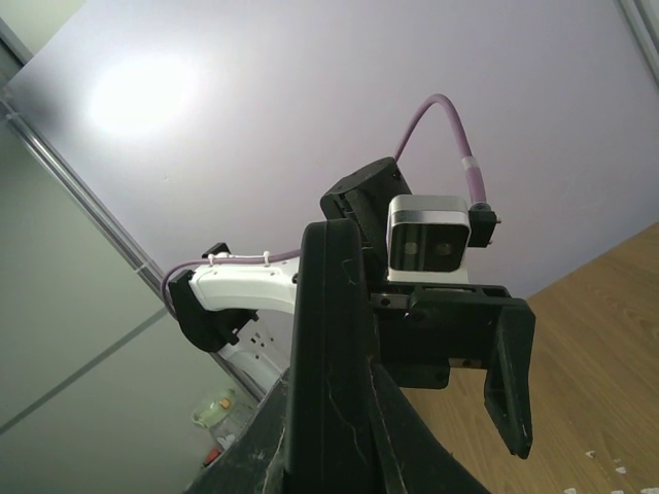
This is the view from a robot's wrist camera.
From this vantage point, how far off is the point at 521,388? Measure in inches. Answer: Somewhere near 8.0 inches.
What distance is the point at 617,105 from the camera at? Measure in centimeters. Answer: The point at 617,105 sits about 73.2 centimeters away.
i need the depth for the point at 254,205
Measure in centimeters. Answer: 82.5 centimeters from the camera.
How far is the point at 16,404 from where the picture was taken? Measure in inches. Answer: Around 39.4 inches.
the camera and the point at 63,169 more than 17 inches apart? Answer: yes
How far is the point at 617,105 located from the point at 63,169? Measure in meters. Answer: Straight line: 1.082 meters.
